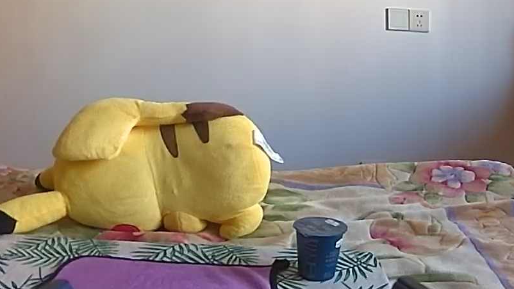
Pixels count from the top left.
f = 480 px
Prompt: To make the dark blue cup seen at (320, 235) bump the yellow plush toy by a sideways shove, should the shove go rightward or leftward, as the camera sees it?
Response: leftward

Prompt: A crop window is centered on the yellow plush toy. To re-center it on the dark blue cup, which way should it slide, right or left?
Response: right

